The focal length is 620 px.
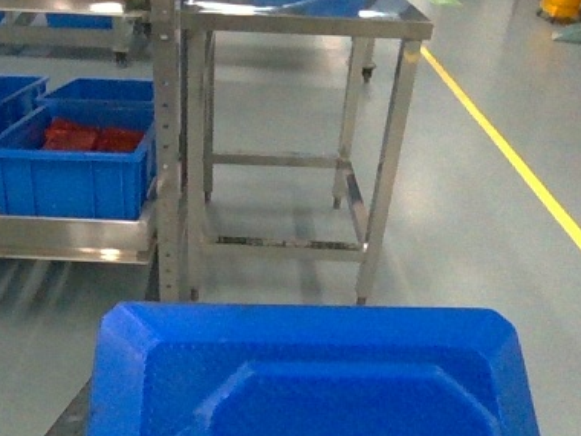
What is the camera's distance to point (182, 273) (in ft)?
5.64

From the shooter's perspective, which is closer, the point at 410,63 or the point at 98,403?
the point at 98,403

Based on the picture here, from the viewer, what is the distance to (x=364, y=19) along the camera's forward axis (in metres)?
1.36

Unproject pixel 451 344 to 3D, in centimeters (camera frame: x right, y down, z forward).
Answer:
(1.8, 1.4, 7.1)

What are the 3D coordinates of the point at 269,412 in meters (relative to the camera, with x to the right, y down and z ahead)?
(-0.002, 0.020, 0.063)

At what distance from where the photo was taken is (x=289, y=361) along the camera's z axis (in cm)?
6.6

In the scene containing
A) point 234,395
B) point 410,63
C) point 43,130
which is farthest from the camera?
point 43,130

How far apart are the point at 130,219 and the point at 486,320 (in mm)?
1366

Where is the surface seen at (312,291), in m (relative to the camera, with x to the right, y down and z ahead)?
(0.062, 0.219, 1.841)

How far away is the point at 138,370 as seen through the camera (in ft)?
0.21

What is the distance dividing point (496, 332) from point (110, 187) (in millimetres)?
1349

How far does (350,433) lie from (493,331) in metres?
0.02

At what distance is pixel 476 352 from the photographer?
0.07 metres

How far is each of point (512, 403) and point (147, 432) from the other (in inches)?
1.57

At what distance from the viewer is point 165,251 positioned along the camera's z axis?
155.0 cm

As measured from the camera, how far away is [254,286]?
1.83 meters

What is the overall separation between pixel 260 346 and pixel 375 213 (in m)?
1.57

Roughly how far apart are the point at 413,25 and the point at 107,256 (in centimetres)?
84.9

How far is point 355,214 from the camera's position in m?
1.88

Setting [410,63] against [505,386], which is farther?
[410,63]

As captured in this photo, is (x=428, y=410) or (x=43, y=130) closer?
(x=428, y=410)

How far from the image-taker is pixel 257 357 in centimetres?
6.6

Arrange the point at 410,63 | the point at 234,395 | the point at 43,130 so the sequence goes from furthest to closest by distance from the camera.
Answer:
1. the point at 43,130
2. the point at 410,63
3. the point at 234,395
